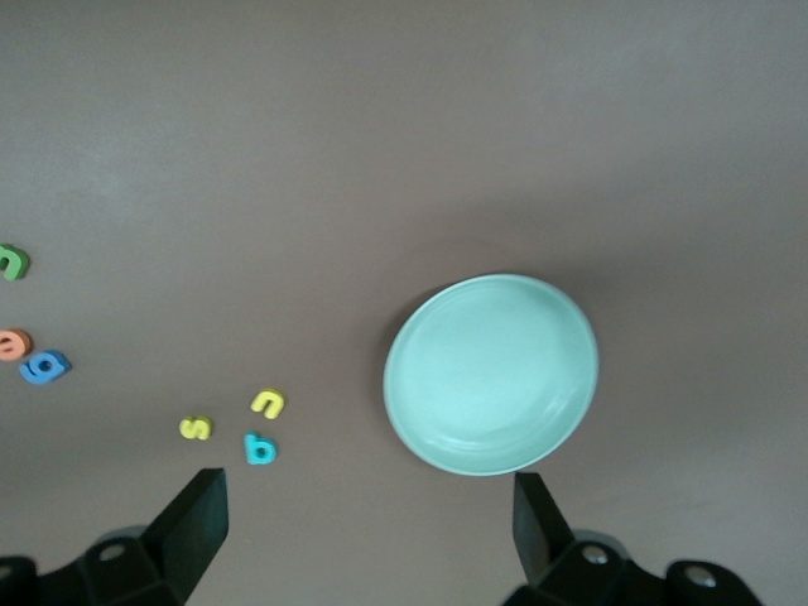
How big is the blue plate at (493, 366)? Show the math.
True size ≈ 20.0 cm
Opposite edges: (414, 452), (567, 298)
Apparent size = sqrt((567 - 414)^2 + (452 - 298)^2) = 217 px
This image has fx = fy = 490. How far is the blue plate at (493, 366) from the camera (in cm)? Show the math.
Depth = focal length * true size / apparent size = 490 * 20.0 / 217 = 45.2 cm
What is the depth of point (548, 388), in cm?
47.6
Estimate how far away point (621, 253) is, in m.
0.454
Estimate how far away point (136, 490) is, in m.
0.464
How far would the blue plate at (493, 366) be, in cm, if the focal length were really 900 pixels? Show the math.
Depth = focal length * true size / apparent size = 900 * 20.0 / 217 = 82.9 cm
